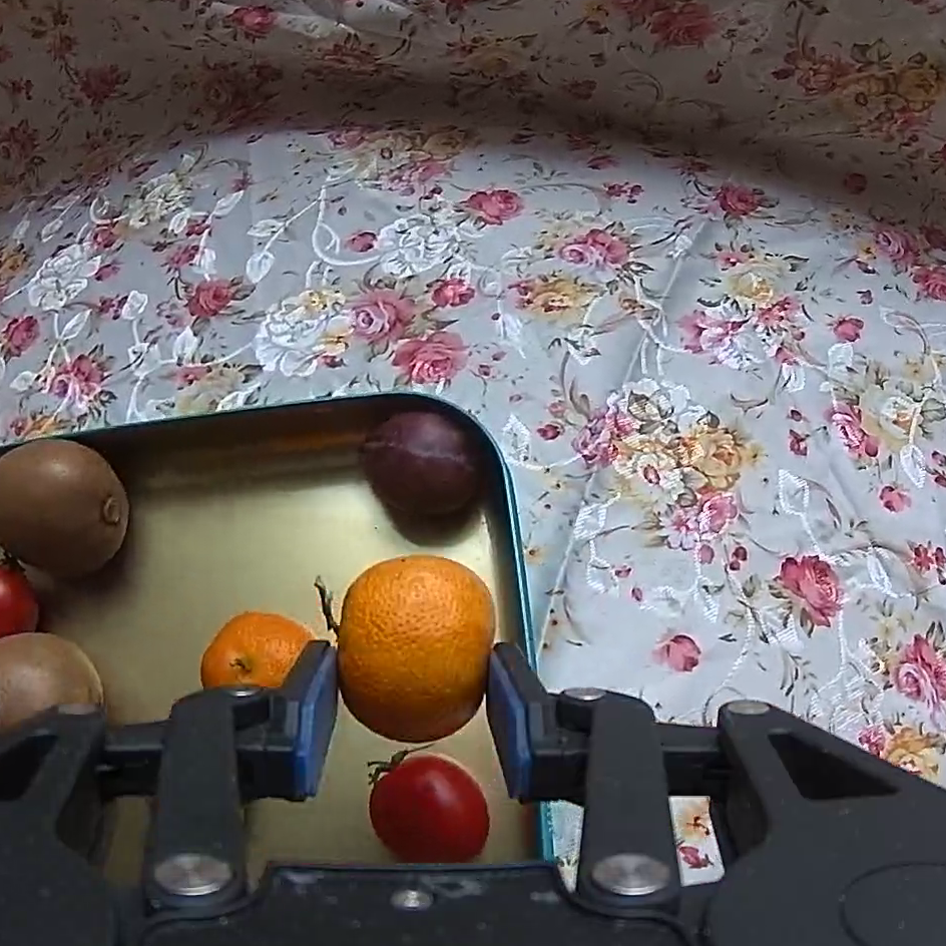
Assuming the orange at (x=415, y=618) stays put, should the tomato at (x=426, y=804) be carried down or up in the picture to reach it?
up

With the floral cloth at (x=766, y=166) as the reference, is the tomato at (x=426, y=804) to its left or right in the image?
left

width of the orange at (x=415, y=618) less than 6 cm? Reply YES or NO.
YES

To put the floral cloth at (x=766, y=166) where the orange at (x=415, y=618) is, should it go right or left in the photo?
left

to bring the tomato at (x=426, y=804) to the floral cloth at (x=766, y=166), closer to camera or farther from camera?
farther

